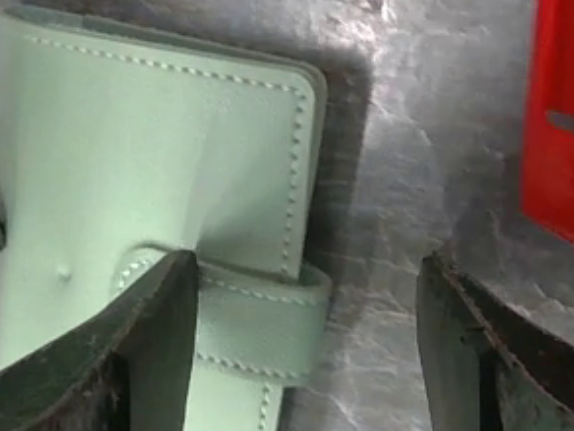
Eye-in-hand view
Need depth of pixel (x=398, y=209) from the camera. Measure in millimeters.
153 millimeters
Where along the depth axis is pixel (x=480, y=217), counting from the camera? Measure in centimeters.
14.6 centimeters
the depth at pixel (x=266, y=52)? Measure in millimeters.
154 millimeters
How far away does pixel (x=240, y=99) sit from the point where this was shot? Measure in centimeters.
14.7 centimeters
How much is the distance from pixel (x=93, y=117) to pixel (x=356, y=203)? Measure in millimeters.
57 millimeters
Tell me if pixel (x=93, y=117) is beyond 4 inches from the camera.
yes
